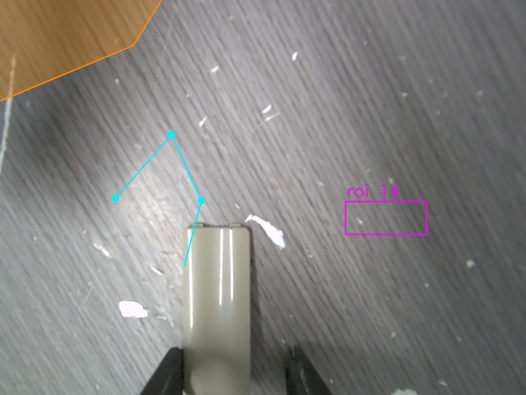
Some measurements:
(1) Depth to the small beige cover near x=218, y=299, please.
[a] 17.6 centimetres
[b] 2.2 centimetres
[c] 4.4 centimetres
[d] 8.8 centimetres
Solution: d
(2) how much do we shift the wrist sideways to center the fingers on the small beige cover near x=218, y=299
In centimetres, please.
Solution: 0.5 centimetres left
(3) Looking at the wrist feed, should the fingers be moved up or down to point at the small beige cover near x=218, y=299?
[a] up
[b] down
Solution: a
